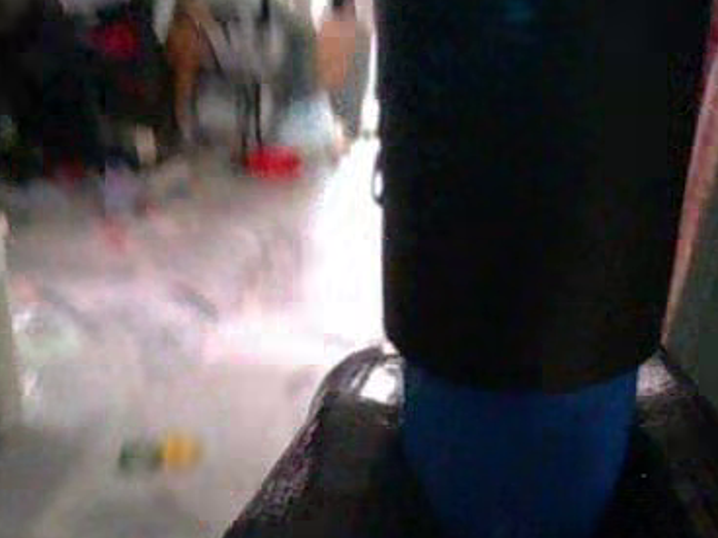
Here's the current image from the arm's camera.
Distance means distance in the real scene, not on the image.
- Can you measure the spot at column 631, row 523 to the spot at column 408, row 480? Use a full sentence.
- distance from the spot at column 631, row 523 to the spot at column 408, row 480 is roughly 21mm
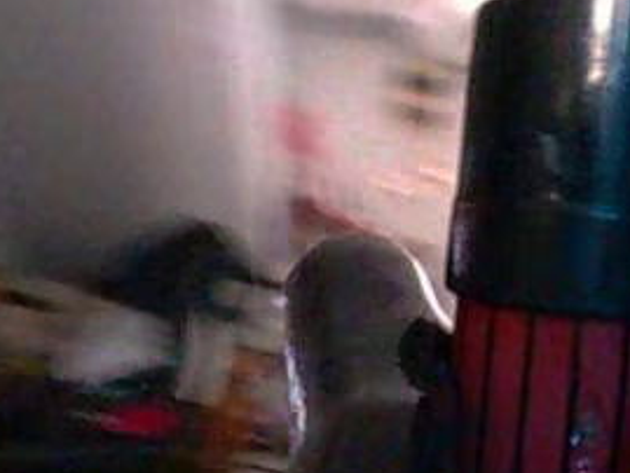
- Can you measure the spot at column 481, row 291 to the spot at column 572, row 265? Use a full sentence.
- distance from the spot at column 481, row 291 to the spot at column 572, row 265 is roughly 9mm
